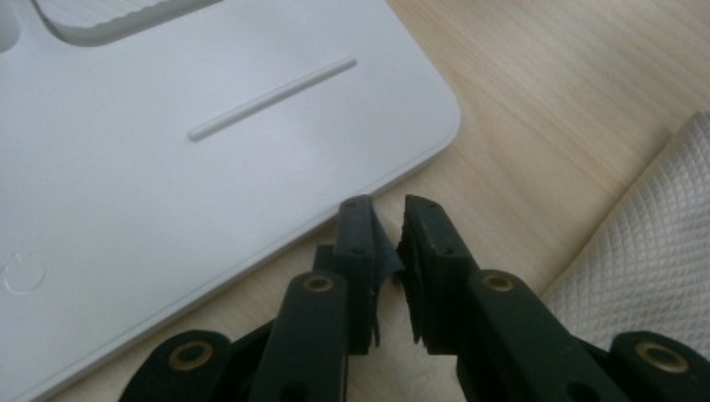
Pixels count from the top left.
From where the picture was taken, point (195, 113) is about 10 centimeters away.
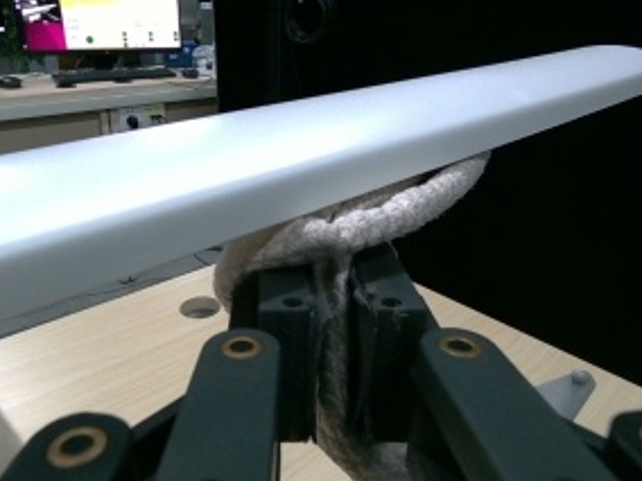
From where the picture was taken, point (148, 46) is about 193 centimeters away.
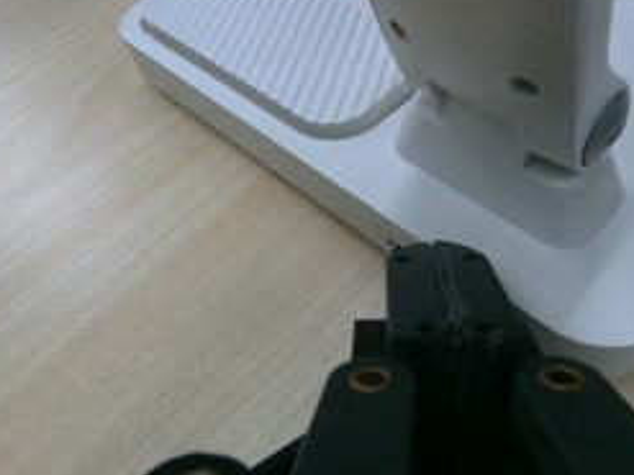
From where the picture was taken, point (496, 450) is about 7 centimeters away.
